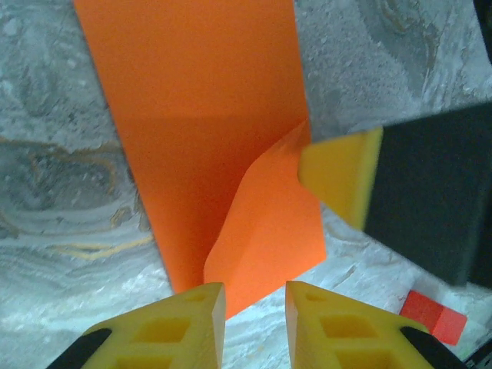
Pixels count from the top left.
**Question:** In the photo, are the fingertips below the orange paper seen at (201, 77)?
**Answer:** yes

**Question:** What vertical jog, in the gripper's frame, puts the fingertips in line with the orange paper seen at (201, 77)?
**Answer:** up by 0.057 m

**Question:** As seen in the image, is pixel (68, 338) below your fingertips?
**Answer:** yes

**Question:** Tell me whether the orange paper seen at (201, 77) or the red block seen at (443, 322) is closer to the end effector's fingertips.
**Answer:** orange paper

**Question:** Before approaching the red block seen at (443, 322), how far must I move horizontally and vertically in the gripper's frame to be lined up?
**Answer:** right by 0.161 m / down by 0.142 m

